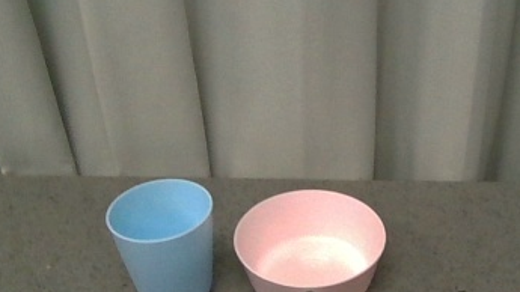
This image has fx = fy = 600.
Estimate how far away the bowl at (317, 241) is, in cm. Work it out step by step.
True size ≈ 11.5 cm
Edge pixels: (237, 252), (382, 252)
Size in pixels = 382 − 237 = 145 px
Depth = focal length × true size ÷ size in pixels = 600 × 11.5 ÷ 145 = 47.6 cm
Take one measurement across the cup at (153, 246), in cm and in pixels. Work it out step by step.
True size ≈ 6.7 cm
Edge pixels: (116, 246), (211, 246)
Size in pixels = 211 − 116 = 95 px
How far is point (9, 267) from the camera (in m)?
0.52
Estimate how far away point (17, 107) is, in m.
0.58
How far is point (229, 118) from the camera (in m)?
0.60
